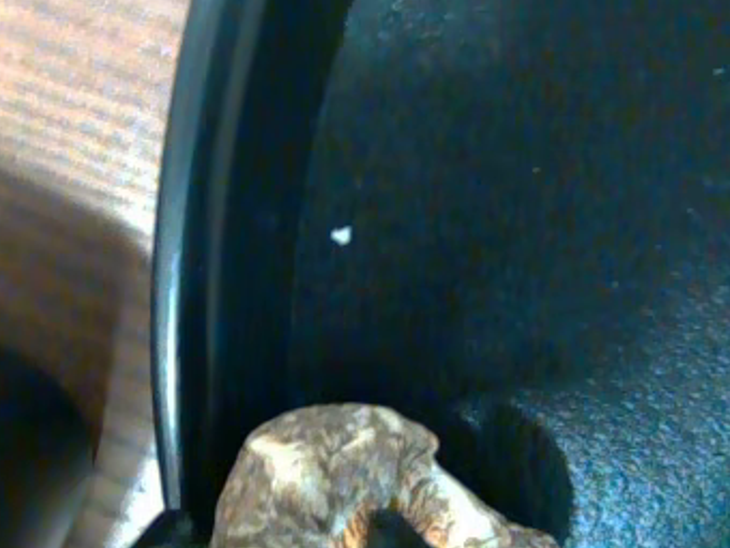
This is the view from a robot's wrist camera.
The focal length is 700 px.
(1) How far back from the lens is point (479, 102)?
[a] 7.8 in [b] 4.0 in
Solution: [b] 4.0 in
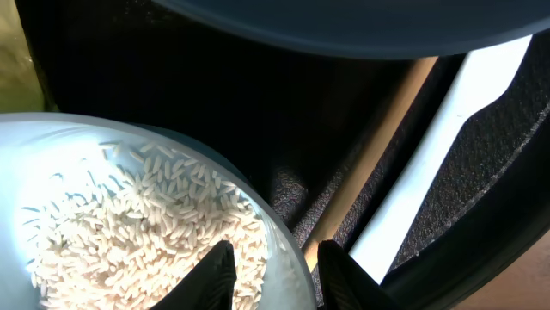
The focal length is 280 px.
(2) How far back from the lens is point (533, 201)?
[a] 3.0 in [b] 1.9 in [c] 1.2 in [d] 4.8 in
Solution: [d] 4.8 in
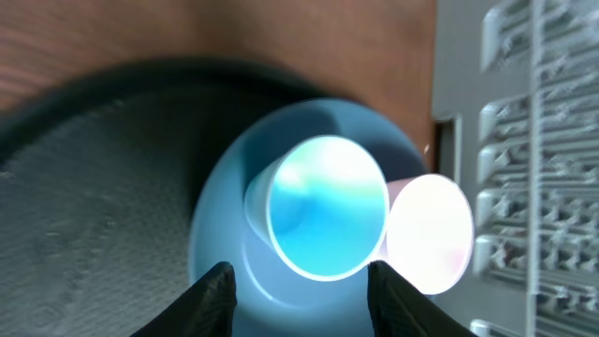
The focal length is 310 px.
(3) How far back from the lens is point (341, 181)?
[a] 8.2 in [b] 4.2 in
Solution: [a] 8.2 in
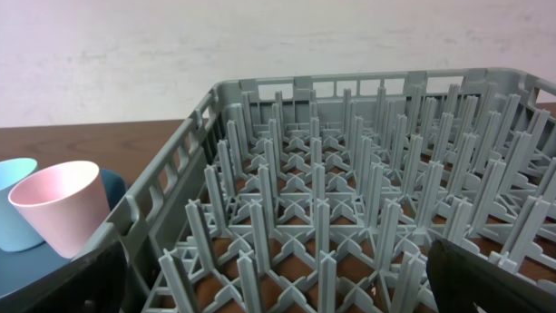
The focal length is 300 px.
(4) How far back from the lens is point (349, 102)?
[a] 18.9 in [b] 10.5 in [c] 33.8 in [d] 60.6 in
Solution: [a] 18.9 in
